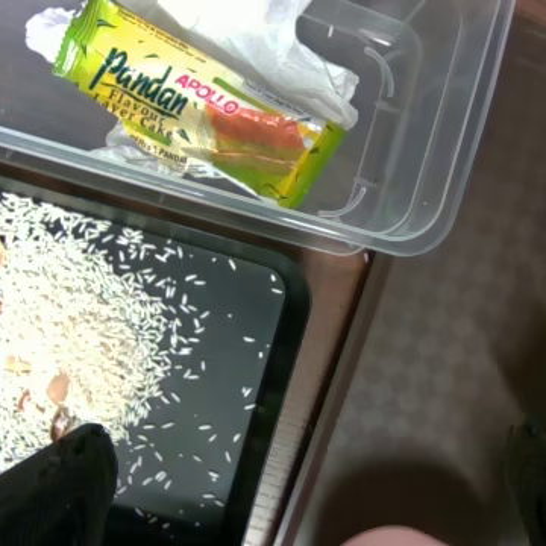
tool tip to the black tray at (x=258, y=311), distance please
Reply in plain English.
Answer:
My estimate: 196 mm.
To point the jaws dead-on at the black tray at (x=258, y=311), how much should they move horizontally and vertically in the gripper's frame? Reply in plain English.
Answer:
Go 28 mm left and 75 mm down.
